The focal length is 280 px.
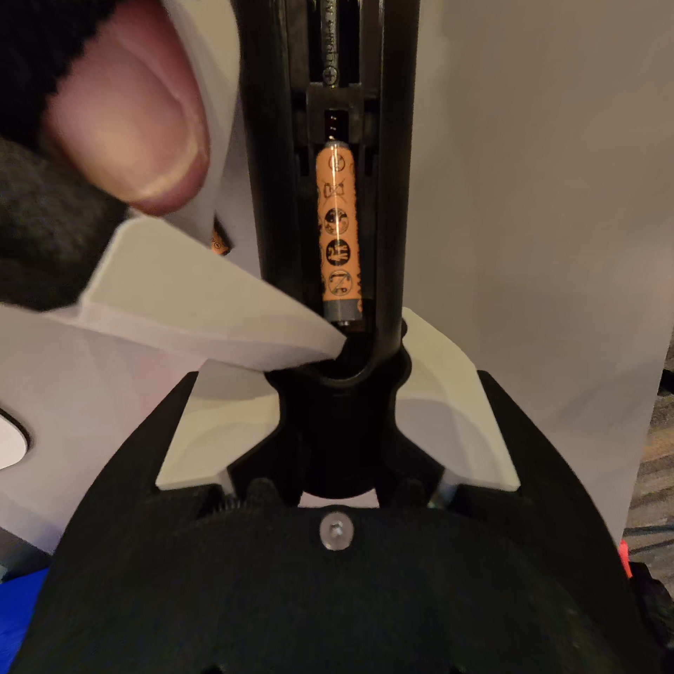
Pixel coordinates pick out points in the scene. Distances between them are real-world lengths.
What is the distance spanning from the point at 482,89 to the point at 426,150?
35 millimetres

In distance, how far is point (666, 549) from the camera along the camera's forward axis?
2.138 m

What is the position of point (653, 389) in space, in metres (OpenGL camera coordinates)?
(0.275, -0.046, -0.246)

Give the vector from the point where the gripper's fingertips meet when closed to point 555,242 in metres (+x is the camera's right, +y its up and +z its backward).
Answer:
(0.137, 0.049, -0.035)

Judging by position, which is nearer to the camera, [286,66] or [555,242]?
[286,66]

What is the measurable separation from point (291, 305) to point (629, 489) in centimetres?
45.8

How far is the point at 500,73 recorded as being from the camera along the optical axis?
0.449 feet

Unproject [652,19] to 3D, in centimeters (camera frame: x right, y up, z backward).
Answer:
(14.7, 14.9, -13.2)

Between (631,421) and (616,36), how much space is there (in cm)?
29.3

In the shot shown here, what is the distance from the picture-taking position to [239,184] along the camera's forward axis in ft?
0.486

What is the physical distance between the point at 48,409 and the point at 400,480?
0.251 meters

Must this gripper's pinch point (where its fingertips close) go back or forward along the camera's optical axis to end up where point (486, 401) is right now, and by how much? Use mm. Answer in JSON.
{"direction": "back", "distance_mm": 64}

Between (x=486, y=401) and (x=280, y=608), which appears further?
(x=486, y=401)

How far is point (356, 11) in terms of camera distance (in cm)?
6.5

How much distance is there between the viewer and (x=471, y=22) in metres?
0.127

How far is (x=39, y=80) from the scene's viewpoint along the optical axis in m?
0.032

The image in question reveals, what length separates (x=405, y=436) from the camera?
69 millimetres

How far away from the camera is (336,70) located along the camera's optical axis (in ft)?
0.219

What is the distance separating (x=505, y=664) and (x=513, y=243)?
0.193 metres

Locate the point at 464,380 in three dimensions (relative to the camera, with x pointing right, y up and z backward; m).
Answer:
(0.039, -0.013, -0.087)

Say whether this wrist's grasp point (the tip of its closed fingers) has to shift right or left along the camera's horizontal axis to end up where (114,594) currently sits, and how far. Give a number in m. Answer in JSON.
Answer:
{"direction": "left", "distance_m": 0.034}

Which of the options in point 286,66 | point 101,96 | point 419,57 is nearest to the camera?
point 101,96

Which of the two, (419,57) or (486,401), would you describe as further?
(419,57)

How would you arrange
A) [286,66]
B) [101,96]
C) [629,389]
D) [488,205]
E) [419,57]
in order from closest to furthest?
[101,96] → [286,66] → [419,57] → [488,205] → [629,389]

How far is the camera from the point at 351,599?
42 mm

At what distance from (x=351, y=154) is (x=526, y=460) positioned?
0.279 ft

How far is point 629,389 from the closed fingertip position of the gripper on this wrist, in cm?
27.6
